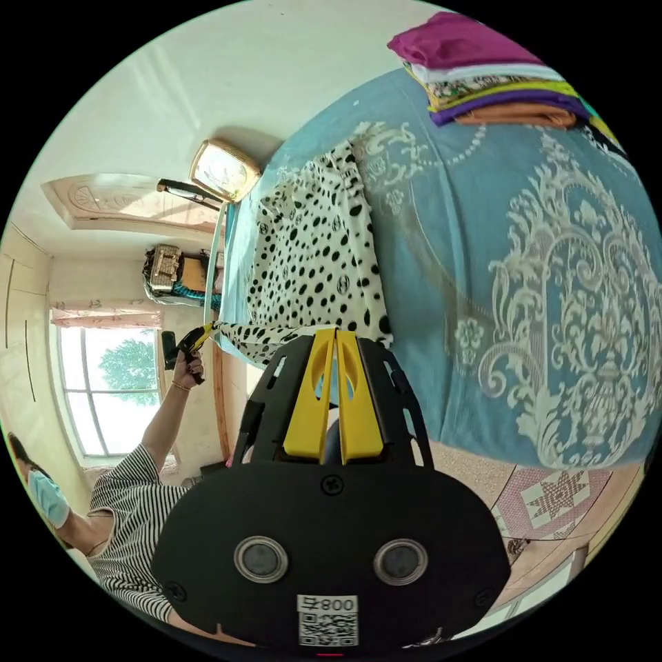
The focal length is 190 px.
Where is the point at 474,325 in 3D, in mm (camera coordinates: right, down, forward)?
(168, -12, 189)

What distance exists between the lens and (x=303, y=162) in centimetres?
43.4

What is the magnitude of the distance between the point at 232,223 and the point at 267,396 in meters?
1.13

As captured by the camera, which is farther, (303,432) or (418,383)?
(418,383)

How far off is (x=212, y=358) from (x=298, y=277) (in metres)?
2.90

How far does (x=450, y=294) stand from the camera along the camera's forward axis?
0.21 meters

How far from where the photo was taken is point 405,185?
24.3 centimetres

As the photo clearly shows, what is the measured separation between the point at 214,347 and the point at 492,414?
3.18 metres

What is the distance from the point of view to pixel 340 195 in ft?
1.05

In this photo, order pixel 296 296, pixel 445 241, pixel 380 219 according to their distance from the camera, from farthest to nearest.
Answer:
pixel 296 296 → pixel 380 219 → pixel 445 241

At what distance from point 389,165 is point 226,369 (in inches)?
117.62

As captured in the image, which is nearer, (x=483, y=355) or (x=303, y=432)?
(x=303, y=432)

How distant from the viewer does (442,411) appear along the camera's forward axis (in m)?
0.21

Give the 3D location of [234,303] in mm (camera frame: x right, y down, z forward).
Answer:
(-400, -139, 746)

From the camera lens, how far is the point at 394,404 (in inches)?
2.90

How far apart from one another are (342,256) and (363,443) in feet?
1.08

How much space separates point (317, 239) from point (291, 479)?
0.42 meters

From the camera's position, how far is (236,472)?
0.04 m

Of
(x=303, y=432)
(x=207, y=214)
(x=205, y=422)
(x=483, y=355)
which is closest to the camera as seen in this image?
(x=303, y=432)

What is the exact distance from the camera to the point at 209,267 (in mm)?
841

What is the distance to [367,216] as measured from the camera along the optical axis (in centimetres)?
28.0

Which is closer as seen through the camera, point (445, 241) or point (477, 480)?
point (445, 241)

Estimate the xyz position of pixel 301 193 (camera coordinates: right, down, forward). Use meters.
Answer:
(-0.078, -0.380, 0.431)
